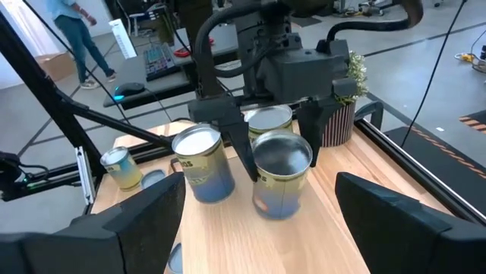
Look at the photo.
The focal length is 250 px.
Question: Question for the scene: gripper goes 0.09 meters ahead in its facing direction — is the olive-labelled can at x=198, y=141 still beyond it? Answer yes or no.
Answer: Yes

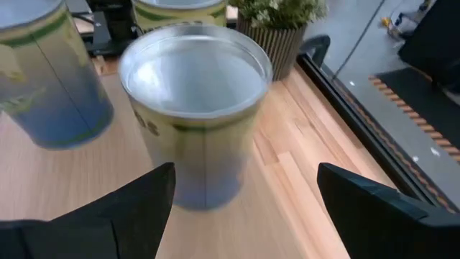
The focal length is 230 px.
Question: Question for the scene: gripper goes 0.2 meters ahead in its facing direction — is the potted plant at x=274, y=20 still beyond it? Answer yes or no.
Answer: Yes

